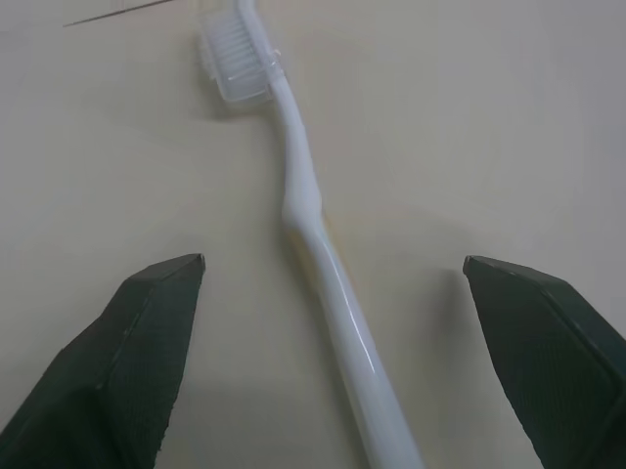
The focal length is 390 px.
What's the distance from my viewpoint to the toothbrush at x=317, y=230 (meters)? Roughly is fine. ~0.10 m.
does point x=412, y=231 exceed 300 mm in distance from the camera Nope.
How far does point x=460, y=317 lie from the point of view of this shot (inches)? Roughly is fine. ~4 in.
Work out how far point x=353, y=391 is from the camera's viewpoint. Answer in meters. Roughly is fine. ~0.08 m.
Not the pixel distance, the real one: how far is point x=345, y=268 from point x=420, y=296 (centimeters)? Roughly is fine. ~2 cm.
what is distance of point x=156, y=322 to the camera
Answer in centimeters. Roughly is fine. ~7 cm.
